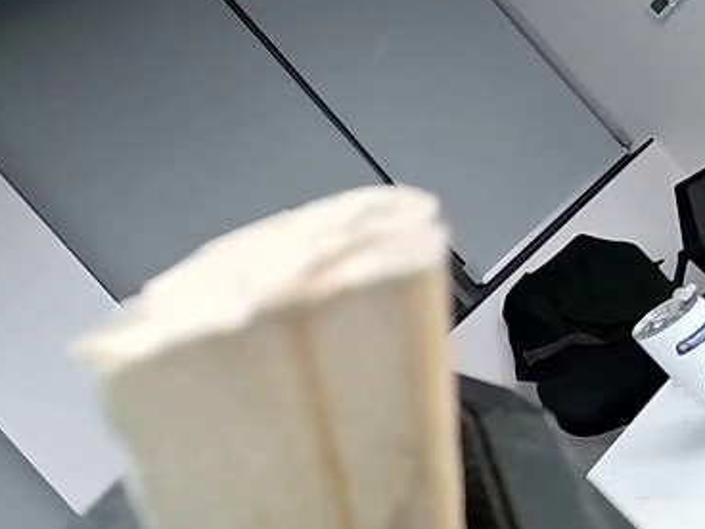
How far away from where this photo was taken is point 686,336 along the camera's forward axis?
666mm

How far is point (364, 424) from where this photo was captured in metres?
0.050

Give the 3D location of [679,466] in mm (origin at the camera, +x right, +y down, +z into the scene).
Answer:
(407, 251, 704)

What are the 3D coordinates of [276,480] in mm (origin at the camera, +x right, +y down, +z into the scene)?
(-7, 19, 50)

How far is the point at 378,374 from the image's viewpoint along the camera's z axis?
4.9cm

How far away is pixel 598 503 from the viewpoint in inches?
2.30

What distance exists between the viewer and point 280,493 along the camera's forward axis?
5.0cm

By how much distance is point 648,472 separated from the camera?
73.5cm

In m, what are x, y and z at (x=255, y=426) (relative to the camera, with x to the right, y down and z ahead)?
(-0.009, 0.014, 0.049)

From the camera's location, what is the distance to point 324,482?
5.1 centimetres

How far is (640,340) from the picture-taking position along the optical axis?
699 millimetres

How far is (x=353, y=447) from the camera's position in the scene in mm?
50

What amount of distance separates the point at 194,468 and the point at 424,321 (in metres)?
0.024
